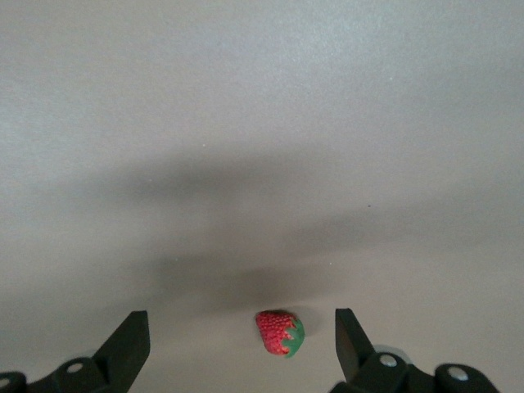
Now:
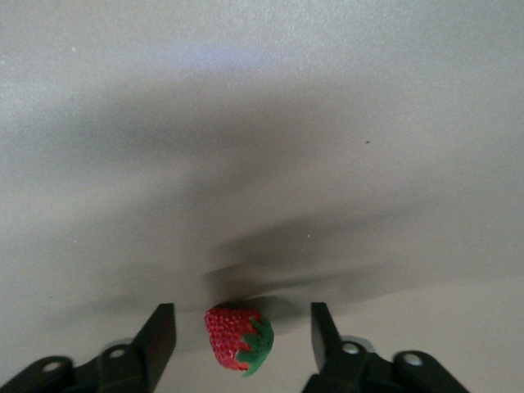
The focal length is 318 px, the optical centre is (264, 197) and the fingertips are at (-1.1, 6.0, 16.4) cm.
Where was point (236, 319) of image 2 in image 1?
[280, 319]
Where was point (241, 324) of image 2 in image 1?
[283, 322]
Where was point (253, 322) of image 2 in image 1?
[292, 321]
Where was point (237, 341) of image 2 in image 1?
[281, 333]
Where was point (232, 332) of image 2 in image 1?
[277, 327]
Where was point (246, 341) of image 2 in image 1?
[287, 333]
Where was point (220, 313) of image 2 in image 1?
[268, 315]
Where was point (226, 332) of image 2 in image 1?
[273, 327]
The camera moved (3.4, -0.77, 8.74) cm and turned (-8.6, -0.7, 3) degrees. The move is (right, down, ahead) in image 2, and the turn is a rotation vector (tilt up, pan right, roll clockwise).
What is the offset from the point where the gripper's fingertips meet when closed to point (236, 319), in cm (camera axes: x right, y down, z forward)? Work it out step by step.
Match in image 1: (280, 319)
Lens distortion: small
Without the rotation = (280, 319) rotated by (8.6, 0.7, -3) degrees = (288, 266)
Parallax in y = 266 − 319 = -53 px
Pixels from centre = 266 − 197 = 69 px
Depth = (focal length × move down − pixels from centre × move ahead) ÷ parallax = (318 × (-0.77) − 69 × 8.74) ÷ (-53) = (-244.86 − 603.06) ÷ (-53) = -847.92 ÷ (-53) = 16.0 cm
Right of the camera = (x − centre x) × depth ÷ focal length = (236 − 264) × 16.0 ÷ 318 = -1.4 cm
Down from the camera = (y − centre y) × depth ÷ focal length = (319 − 197) × 16.0 ÷ 318 = 6.1 cm
From the fingertips = (right, down, depth) − fingertips = (-1.4, 6.1, 16.0) − (-1.1, 6.0, 16.4) = (-0.3, 0.1, -0.4) cm
Between the fingers? yes
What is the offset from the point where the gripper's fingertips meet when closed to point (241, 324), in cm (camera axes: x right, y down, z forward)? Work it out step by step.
Match in image 1: (283, 322)
Lens distortion: small
Without the rotation = (283, 322) rotated by (8.6, 0.7, -3) degrees = (291, 269)
Parallax in y = 269 − 324 = -55 px
Pixels from centre = 269 − 197 = 72 px
Depth = (focal length × move down − pixels from centre × move ahead) ÷ parallax = (318 × (-0.77) − 72 × 8.74) ÷ (-55) = (-244.86 − 629.28) ÷ (-55) = -874.14 ÷ (-55) = 15.9 cm
Right of the camera = (x − centre x) × depth ÷ focal length = (241 − 264) × 15.9 ÷ 318 = -1.1 cm
Down from the camera = (y − centre y) × depth ÷ focal length = (324 − 197) × 15.9 ÷ 318 = 6.3 cm
From the fingertips = (right, down, depth) − fingertips = (-1.1, 6.3, 15.9) − (-1.1, 6.0, 16.4) = (0.0, 0.3, -0.5) cm
Between the fingers? yes
